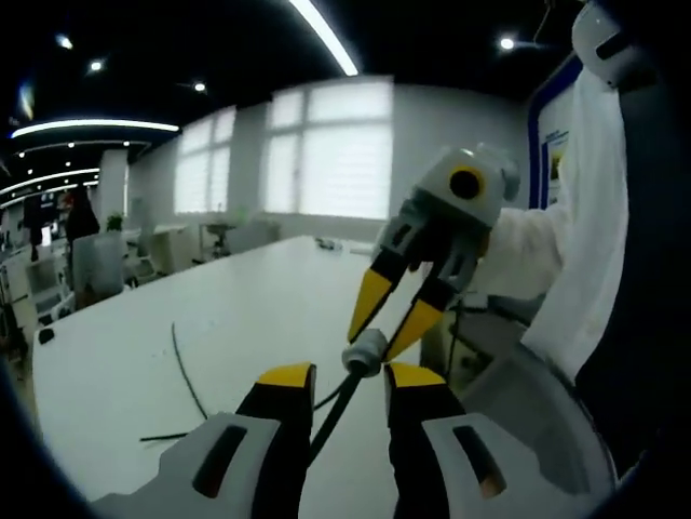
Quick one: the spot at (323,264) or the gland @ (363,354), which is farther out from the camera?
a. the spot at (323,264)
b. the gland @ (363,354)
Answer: a. the spot at (323,264)
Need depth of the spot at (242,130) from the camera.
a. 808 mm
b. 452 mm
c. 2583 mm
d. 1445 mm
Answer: c. 2583 mm
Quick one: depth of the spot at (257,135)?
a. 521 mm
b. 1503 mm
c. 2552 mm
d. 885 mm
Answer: c. 2552 mm
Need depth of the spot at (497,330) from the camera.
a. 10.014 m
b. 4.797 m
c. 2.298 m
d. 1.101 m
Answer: d. 1.101 m
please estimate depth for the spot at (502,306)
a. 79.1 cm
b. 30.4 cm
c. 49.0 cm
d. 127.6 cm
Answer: d. 127.6 cm
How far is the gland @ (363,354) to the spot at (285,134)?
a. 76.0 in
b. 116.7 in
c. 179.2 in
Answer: b. 116.7 in
